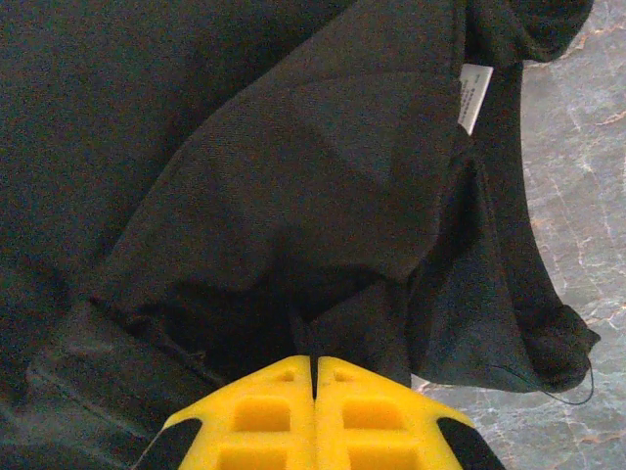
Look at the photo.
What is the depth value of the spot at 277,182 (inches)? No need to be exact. 4 inches
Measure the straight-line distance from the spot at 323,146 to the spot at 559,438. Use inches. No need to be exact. 5 inches
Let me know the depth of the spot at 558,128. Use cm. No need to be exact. 12 centimeters
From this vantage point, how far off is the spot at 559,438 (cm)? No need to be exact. 14 centimeters
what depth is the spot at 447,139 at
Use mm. 108 millimeters
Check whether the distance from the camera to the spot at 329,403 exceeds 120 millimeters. nope
